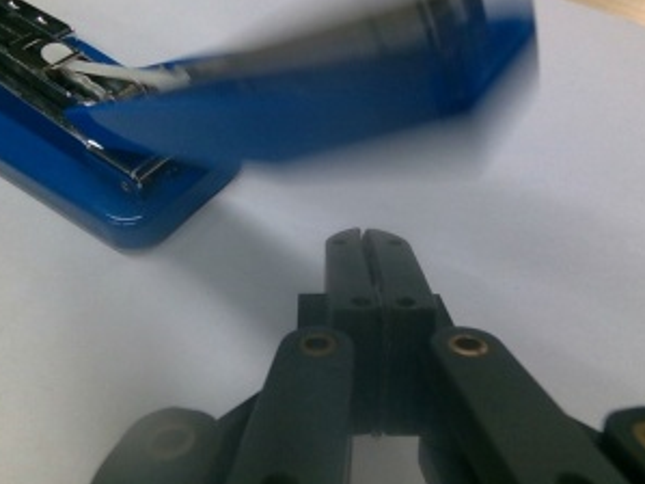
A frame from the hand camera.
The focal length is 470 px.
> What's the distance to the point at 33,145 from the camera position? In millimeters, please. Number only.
141
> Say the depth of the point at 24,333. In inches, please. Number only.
5
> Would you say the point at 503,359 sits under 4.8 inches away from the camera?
yes
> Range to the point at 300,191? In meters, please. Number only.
0.15
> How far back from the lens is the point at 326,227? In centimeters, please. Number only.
14
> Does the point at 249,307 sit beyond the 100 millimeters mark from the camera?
yes
